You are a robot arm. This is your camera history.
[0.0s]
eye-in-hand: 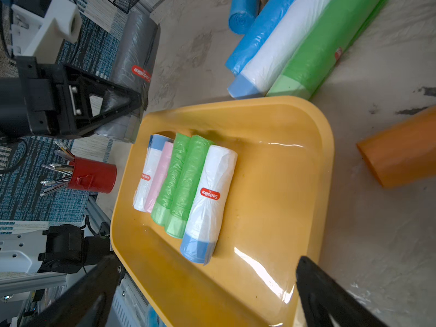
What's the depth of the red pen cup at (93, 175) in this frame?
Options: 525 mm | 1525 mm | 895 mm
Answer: 525 mm
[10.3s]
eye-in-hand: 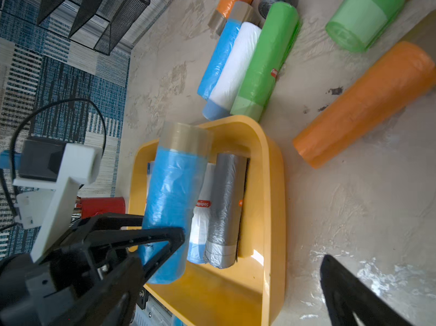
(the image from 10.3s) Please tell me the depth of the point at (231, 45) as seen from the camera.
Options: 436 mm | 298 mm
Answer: 298 mm
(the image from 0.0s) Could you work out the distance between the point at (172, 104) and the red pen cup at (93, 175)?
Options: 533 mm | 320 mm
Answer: 320 mm
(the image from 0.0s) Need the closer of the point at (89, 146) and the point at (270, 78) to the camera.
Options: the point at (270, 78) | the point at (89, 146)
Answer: the point at (270, 78)
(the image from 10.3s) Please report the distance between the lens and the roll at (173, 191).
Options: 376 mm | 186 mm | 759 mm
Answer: 186 mm
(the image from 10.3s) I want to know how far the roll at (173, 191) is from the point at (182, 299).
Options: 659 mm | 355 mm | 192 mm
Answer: 192 mm
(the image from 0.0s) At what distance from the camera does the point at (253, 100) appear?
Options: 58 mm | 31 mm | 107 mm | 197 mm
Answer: 197 mm
